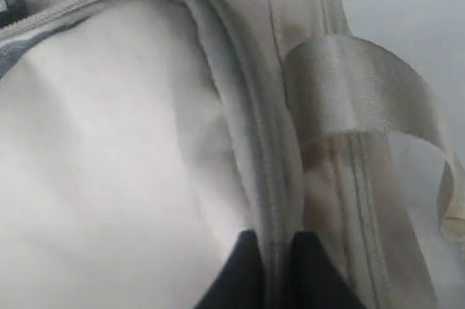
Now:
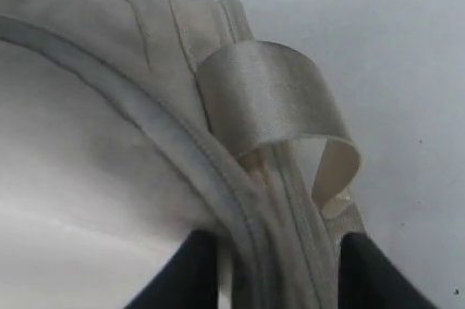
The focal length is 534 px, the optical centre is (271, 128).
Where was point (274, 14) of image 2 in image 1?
[380, 17]
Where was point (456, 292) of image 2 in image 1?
out of view
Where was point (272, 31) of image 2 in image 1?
[378, 34]
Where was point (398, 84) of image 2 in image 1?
out of view
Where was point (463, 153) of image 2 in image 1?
out of view
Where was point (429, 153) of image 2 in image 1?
out of view
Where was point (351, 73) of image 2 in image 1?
out of view
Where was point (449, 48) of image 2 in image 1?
out of view
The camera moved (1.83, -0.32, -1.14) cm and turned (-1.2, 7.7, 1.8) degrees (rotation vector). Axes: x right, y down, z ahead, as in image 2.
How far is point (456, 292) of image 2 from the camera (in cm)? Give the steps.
Same point in image 1: out of view, so can't triangulate
Estimated depth ≈ 26.3 cm
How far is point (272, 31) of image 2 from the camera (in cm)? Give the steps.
Same point in image 1: (378, 34)
Lens distortion: small
Corrected for the turn = (378, 34) rotated by (1.2, -7.7, -1.8) degrees = (302, 22)
Disparity in x = 302 − 272 = 30 px
Pixels from centre = 302 − 271 = 31 px
Depth = (focal length × move right − pixels from centre × move ahead) ÷ disparity = (534 × 1.83 − 31 × (-1.14)) ÷ 30 = (977.22 − (-35.34)) ÷ 30 = 1012.56 ÷ 30 = 33.8 cm
